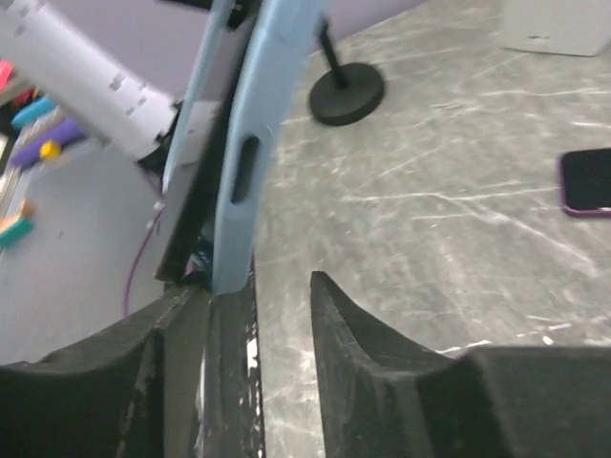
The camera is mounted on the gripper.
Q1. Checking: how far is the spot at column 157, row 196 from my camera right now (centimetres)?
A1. 62.1cm

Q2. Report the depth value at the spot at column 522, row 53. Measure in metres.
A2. 0.507m

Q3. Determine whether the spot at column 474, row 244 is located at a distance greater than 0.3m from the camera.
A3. yep

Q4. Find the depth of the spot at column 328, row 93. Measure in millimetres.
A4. 574mm

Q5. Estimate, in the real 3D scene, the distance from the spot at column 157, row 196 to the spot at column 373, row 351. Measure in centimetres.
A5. 59.8cm

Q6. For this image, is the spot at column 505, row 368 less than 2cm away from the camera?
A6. nope

